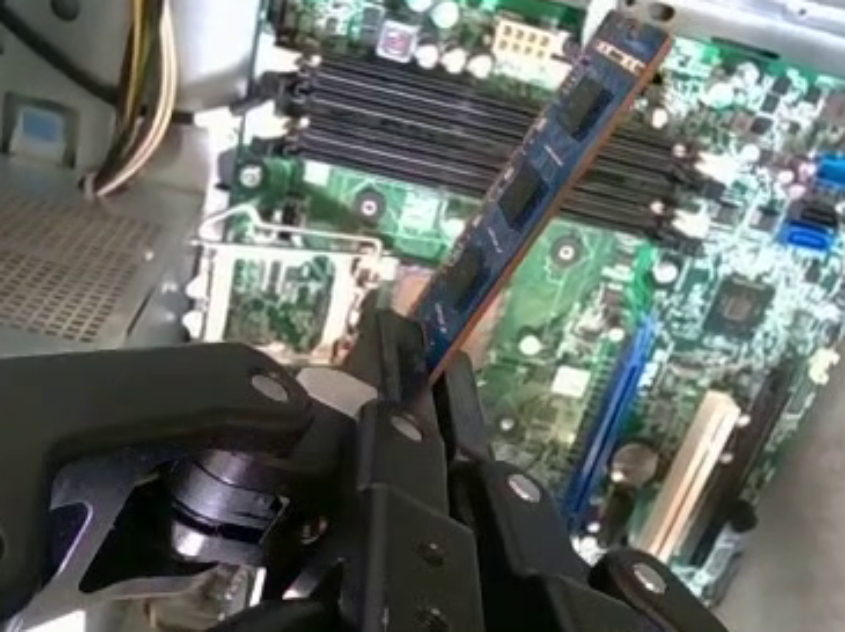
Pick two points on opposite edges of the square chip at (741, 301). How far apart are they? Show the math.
Actual size: about 2.3 cm
Opposite edges: (727, 337), (750, 281)
Size in pixels = sqrt((750 - 727)^2 + (337 - 281)^2) = 61 px
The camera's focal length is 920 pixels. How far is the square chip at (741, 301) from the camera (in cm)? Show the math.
Distance from the camera = focal length * actual size / size in pixels = 920 * 2.3 / 61 = 34.7 cm
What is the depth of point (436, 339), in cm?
15.6
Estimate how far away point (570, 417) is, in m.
0.37
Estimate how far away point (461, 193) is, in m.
0.32
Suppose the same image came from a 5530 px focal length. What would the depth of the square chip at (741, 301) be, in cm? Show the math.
Distance from the camera = focal length * actual size / size in pixels = 5530 * 2.3 / 61 = 208.5 cm
